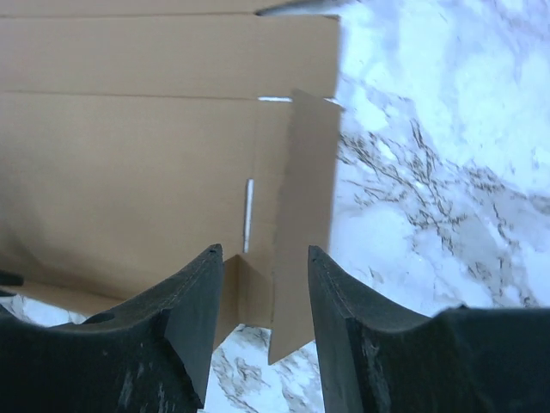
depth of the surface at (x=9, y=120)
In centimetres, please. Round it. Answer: The surface at (x=9, y=120) sits 31 centimeters from the camera.
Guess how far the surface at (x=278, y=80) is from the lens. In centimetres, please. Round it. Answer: In this image, the depth of the surface at (x=278, y=80) is roughly 25 centimeters.
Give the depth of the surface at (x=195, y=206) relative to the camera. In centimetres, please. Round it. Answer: The depth at the surface at (x=195, y=206) is 28 centimeters.
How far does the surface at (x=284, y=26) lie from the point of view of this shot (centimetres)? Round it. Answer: In this image, the depth of the surface at (x=284, y=26) is roughly 25 centimeters.
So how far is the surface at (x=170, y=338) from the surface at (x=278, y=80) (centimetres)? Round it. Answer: A string stretched from the surface at (x=170, y=338) to the surface at (x=278, y=80) would measure 22 centimeters.
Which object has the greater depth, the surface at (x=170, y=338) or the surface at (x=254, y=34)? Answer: Of the two, the surface at (x=170, y=338) and the surface at (x=254, y=34), the farther is the surface at (x=254, y=34).
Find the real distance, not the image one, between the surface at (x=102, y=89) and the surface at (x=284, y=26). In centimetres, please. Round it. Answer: The direct distance between the surface at (x=102, y=89) and the surface at (x=284, y=26) works out to 16 centimeters.
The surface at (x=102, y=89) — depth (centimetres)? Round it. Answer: The z-distance from the camera to the surface at (x=102, y=89) is 29 centimeters.
